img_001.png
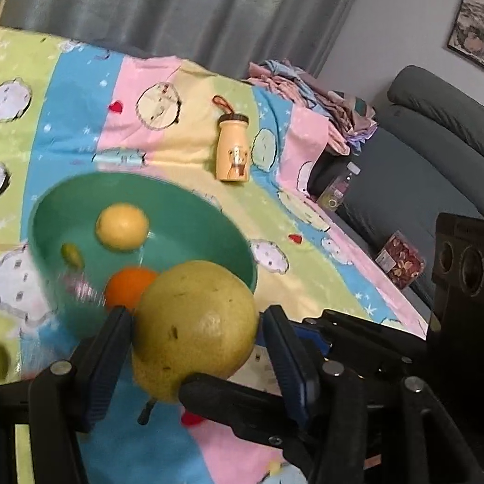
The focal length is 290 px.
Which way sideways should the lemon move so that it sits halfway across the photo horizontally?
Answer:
Right.
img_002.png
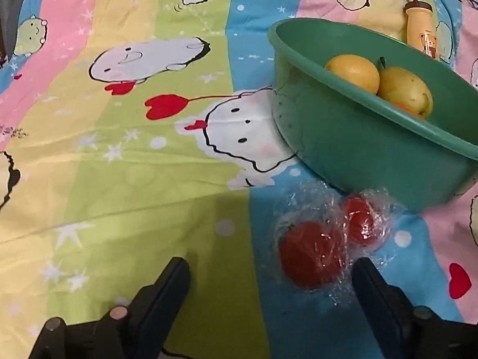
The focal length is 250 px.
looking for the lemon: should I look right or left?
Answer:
Right.
